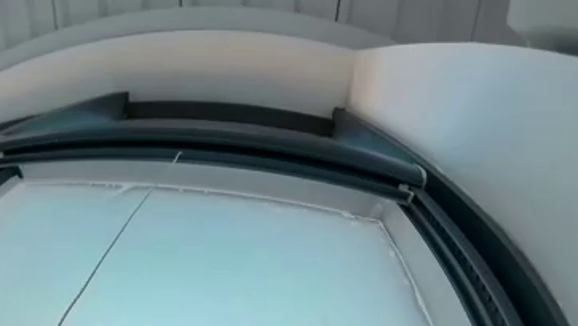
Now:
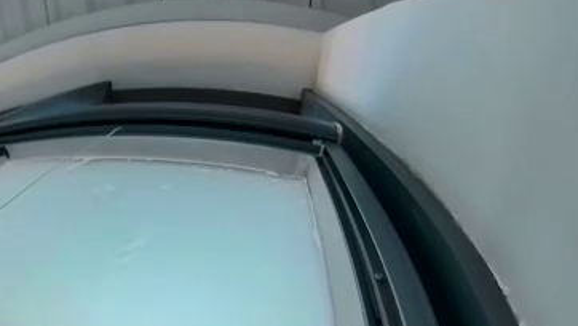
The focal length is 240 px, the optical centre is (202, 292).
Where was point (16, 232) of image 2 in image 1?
[54, 295]
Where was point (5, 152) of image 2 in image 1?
[18, 172]
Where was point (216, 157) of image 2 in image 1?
[287, 193]
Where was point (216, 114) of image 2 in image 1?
[298, 146]
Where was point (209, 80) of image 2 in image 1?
[236, 95]
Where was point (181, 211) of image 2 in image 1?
[278, 272]
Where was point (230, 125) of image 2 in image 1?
[315, 161]
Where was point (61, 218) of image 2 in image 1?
[117, 276]
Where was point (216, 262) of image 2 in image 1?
out of view
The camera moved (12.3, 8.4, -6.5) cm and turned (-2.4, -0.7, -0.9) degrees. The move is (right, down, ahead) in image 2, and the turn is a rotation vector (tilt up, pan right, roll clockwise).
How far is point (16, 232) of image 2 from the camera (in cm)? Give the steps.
Match in image 1: (54, 295)
Lens distortion: too large to triangulate
Depth ≈ 31.4 cm
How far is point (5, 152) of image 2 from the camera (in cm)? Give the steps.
Match in image 1: (18, 172)
Lens distortion: too large to triangulate
Depth ≈ 49.0 cm
